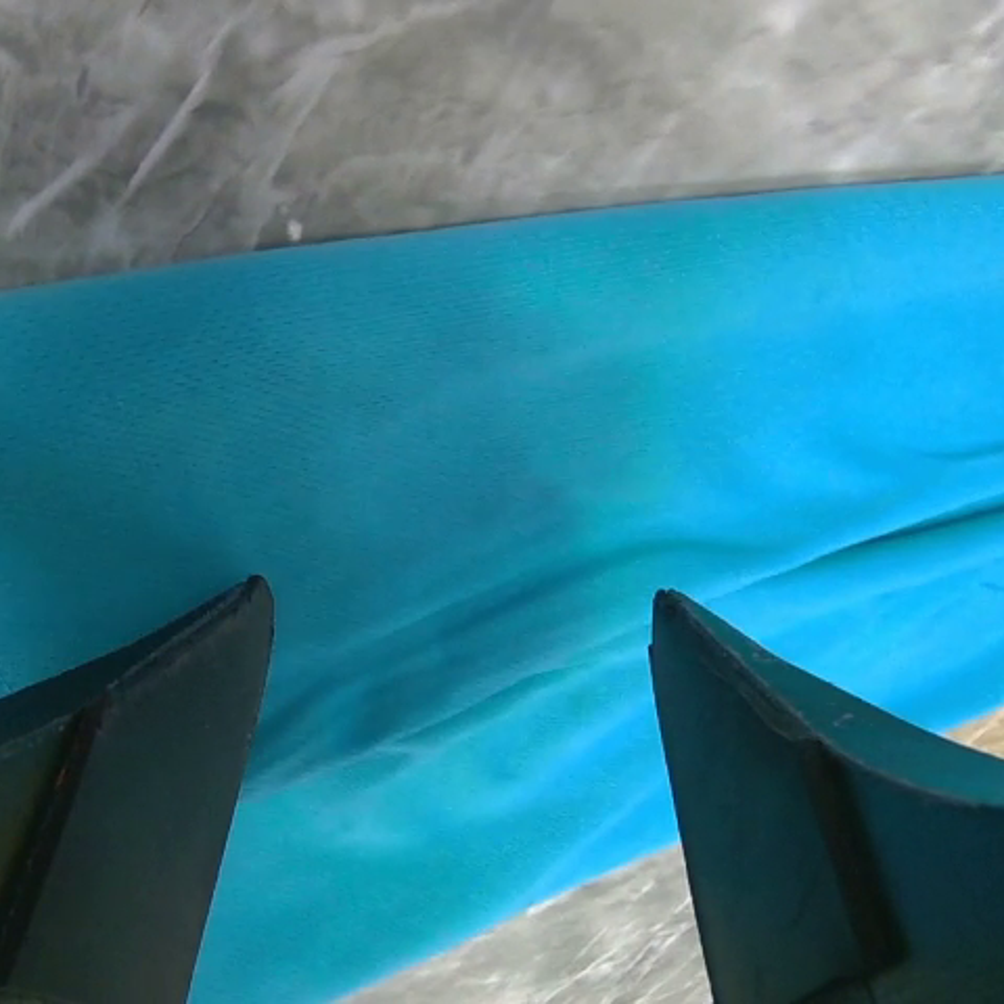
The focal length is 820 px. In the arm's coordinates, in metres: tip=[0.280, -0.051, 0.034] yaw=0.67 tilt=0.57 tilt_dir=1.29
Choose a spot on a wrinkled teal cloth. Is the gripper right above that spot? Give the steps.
Wrinkled teal cloth: pixel (854, 417)
Going straight down, the gripper lands at: (418, 551)
Gap right in the picture ≈ 0.113 m
Gap up in the picture ≈ 0.007 m
Picture right, in the arm's axes = (cos(yaw), sin(yaw)) = (cos(0.67), sin(0.67)) = (0.784, 0.621)
Picture up, in the arm's axes = (-sin(yaw), cos(yaw)) = (-0.621, 0.784)
Move = gap right * picture right + gap up * picture up = 0.113 * (0.784, 0.621) + 0.007 * (-0.621, 0.784) = (0.084, 0.076) m
Target = tip + move = (0.280, -0.051) + (0.084, 0.076) = (0.364, 0.025) m
Distance to move = sqrt(0.084^2 + 0.076^2) = 0.113 m
Lined up (within 0.02 m)? 0.113 >= 0.02, so no
